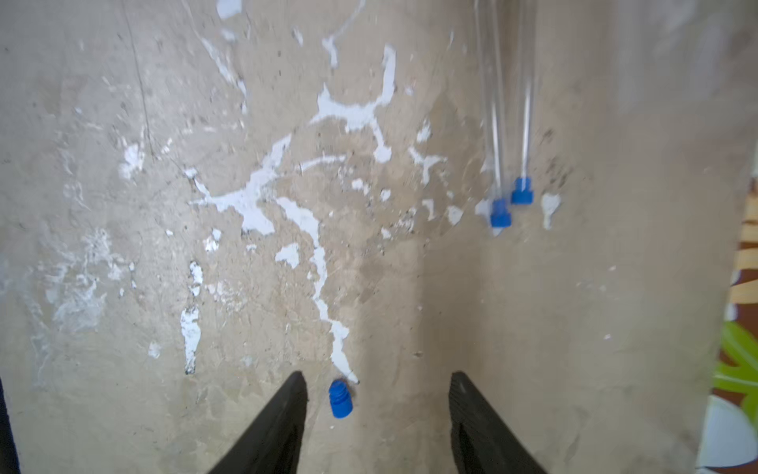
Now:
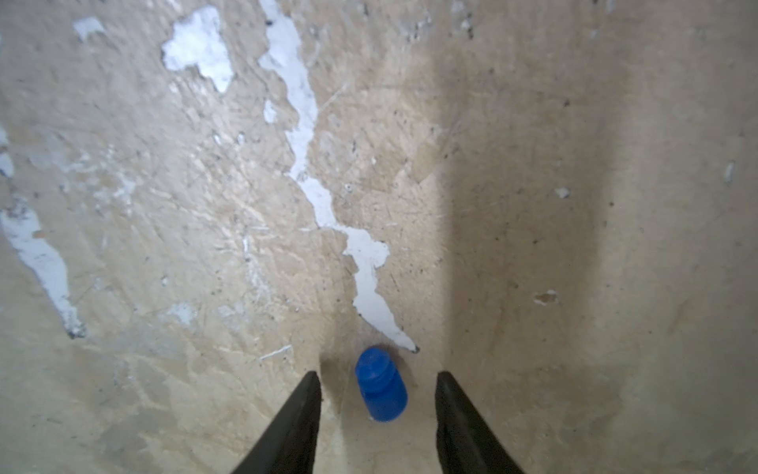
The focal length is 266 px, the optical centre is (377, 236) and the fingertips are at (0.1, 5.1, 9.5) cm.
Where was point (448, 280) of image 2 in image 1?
[374, 346]
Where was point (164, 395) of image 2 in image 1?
[220, 411]
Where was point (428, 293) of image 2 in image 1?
[365, 352]
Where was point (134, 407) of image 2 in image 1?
[200, 419]
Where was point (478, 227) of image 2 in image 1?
[387, 321]
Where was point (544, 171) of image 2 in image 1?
[412, 299]
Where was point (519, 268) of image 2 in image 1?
[405, 340]
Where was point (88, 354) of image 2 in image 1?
[190, 384]
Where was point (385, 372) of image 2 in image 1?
[342, 392]
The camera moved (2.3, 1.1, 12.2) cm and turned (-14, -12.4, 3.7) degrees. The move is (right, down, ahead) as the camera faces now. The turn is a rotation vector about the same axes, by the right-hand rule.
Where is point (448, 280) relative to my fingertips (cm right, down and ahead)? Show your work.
Match in image 1: (374, 346)
Lens distortion: small
Without the rotation = (374, 346) rotated by (14, 12.4, -3.7) degrees = (436, 275)
Disparity in x = 436 − 448 = -12 px
Pixels from centre = 436 − 377 = 59 px
Depth = (focal length × move right − pixels from centre × move ahead) ÷ disparity = (266 × 2.3 − 59 × 12.2) ÷ (-12) = (611.8 − 719.8) ÷ (-12) = -108 ÷ (-12) = 9.0 cm
Right of the camera = (x − centre x) × depth ÷ focal length = (448 − 377) × 9.0 ÷ 266 = 2.4 cm
Down from the camera = (y − centre y) × depth ÷ focal length = (280 − 236) × 9.0 ÷ 266 = 1.5 cm
From the fingertips = (right, down, depth) − fingertips = (2.4, 1.5, 9.0) − (0.1, 5.1, 9.5) = (2.3, -3.6, -0.5) cm
Would closing now pinch that exact spot? no
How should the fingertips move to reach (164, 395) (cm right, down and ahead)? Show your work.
Match in image 1: (220, 411)
Lens distortion: small
Without the rotation = (220, 411) rotated by (14, 12.4, -3.7) degrees = (310, 325)
Disparity in x = 310 − 164 = 146 px
Pixels from centre = 310 − 377 = -67 px
Depth = (focal length × move right − pixels from centre × move ahead) ÷ disparity = (266 × 2.3 − (-67) × 12.2) ÷ 146 = (611.8 − (-817.4)) ÷ 146 = 1429.2 ÷ 146 = 9.8 cm
Right of the camera ≈ -7.9 cm
Down from the camera ≈ 5.5 cm
From the fingertips = (right, down, depth) − fingertips = (-7.9, 5.5, 9.8) − (0.1, 5.1, 9.5) = (-8.0, 0.4, 0.3) cm
Would closing now pinch that exact spot? no
